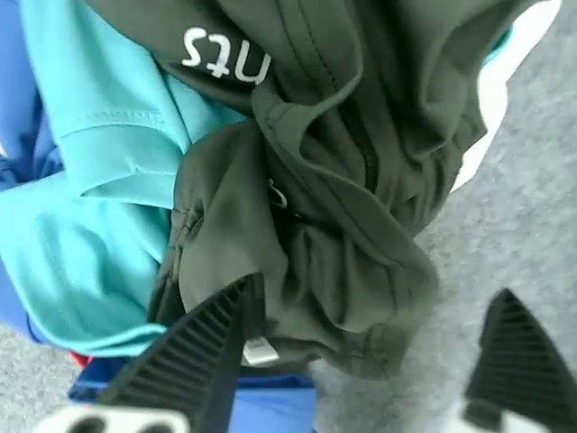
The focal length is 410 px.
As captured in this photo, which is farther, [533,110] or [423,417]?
[423,417]

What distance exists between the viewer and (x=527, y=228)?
22.3 cm

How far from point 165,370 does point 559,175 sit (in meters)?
0.22

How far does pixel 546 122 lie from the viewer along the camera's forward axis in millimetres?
208

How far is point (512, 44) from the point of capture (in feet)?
0.61

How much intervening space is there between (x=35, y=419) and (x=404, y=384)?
0.777ft

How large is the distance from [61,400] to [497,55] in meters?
0.31

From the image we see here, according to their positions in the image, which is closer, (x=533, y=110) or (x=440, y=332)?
(x=533, y=110)

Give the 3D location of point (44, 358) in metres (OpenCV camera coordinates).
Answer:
(-0.149, 0.087, 0.250)

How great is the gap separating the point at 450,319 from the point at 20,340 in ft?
0.85

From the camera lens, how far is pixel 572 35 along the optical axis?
19.8cm

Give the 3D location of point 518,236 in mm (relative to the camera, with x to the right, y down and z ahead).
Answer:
(127, 11, 224)

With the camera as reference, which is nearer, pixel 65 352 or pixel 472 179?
pixel 472 179

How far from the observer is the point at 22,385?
0.840ft

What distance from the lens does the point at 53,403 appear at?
259 mm

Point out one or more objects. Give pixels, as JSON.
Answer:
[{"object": "teal shirt", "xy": [99, 198]}]

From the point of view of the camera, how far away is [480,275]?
230mm

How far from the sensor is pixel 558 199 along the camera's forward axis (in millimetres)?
218
